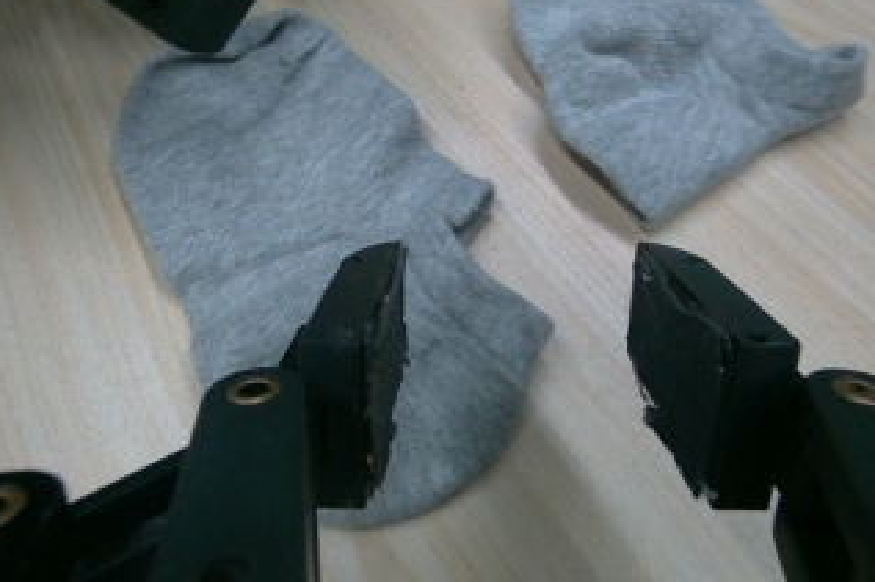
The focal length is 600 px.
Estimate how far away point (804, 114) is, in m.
0.162
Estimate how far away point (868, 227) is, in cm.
15.7
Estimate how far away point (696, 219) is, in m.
0.159
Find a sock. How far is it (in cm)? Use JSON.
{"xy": [282, 172], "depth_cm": 16.5}
